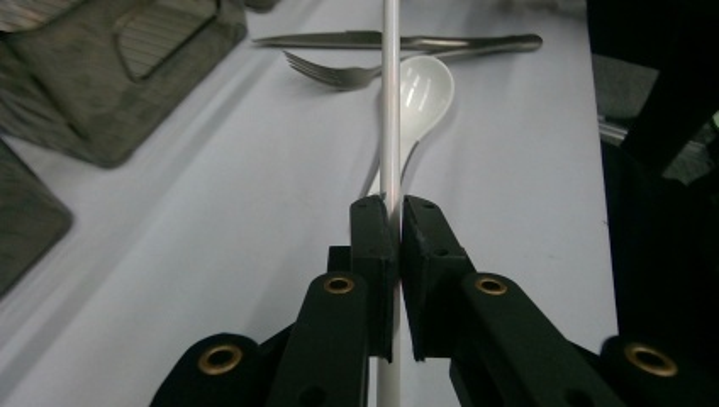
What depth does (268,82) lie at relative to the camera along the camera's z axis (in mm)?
247

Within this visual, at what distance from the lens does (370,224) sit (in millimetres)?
92

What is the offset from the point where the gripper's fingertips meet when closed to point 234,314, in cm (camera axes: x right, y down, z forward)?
(-6.4, 4.1, 4.7)

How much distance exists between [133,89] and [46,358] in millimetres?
127

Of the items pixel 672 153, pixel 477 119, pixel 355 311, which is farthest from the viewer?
pixel 672 153

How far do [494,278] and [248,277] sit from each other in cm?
12.7

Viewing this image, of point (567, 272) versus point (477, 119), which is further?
point (477, 119)

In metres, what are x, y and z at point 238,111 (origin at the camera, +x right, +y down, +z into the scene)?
(-0.076, -0.058, 0.230)

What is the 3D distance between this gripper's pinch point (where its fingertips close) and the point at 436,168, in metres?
0.114

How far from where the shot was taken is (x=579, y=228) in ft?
0.664

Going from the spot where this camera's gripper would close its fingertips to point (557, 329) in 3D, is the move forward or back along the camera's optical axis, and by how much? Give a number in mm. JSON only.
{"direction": "back", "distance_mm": 54}

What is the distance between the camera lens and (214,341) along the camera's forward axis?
0.192ft

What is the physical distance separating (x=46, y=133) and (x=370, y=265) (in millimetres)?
197

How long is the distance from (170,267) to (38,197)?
60 mm

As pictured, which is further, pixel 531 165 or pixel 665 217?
pixel 665 217

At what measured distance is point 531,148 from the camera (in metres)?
0.234

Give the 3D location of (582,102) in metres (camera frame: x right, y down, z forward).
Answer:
(0.162, -0.074, 0.265)

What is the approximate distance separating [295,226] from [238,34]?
0.160 metres

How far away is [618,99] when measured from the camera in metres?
1.149

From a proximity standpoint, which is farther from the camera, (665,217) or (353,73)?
(665,217)

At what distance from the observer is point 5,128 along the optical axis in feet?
0.636

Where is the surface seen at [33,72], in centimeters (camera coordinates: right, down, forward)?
(-13.0, -5.3, 14.6)

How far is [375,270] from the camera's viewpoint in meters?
0.079

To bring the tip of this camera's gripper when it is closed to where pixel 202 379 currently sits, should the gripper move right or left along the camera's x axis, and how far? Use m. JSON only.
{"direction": "left", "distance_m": 0.032}

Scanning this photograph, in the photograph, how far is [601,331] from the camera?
170mm

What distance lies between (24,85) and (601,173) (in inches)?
11.89

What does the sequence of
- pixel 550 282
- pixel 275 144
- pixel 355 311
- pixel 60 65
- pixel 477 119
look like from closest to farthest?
pixel 355 311
pixel 60 65
pixel 550 282
pixel 275 144
pixel 477 119
